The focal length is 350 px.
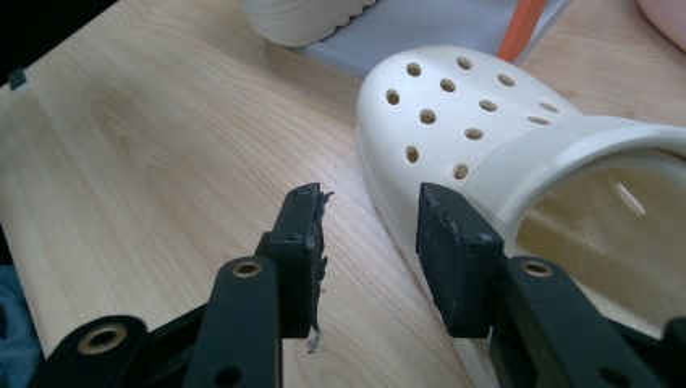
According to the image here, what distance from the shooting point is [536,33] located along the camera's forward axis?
9.54 inches

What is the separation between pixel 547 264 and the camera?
72mm

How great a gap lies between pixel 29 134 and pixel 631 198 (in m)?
0.50

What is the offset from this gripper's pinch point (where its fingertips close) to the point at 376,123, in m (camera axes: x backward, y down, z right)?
(-0.053, -0.039, 0.007)

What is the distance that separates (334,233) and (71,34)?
514 mm

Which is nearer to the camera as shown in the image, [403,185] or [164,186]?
[403,185]

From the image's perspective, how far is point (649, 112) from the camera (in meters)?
0.20

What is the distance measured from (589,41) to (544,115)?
160mm

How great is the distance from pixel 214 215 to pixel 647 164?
0.23 m

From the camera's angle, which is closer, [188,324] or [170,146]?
[188,324]

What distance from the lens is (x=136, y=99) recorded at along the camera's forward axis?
351 mm

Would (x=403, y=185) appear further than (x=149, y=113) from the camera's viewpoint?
No

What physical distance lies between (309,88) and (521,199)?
0.773 feet

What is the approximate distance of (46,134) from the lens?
363mm

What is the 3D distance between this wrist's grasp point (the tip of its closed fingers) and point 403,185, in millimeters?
34

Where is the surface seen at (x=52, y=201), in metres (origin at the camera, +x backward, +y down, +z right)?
(-0.307, 0.007, -0.255)

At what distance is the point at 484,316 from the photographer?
77 millimetres

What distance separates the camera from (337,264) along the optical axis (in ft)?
0.68

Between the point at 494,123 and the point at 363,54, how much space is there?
172 millimetres

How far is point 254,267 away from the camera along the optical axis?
7.1 cm

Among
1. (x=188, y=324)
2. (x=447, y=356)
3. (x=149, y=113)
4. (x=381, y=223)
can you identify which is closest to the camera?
(x=188, y=324)

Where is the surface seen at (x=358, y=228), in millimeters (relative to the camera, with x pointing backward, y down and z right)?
(-215, 21, 10)

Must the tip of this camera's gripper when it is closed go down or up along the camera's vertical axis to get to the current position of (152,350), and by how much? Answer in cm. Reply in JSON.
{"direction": "down", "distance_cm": 2.1}

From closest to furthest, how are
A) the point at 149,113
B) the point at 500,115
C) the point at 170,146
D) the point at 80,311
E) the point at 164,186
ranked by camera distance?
the point at 500,115 < the point at 80,311 < the point at 164,186 < the point at 170,146 < the point at 149,113

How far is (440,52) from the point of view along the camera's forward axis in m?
0.18

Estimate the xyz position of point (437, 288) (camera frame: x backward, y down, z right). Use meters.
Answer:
(-0.087, 0.024, 0.024)

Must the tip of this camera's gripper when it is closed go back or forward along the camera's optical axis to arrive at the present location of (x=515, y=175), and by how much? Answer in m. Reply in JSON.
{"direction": "back", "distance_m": 0.027}
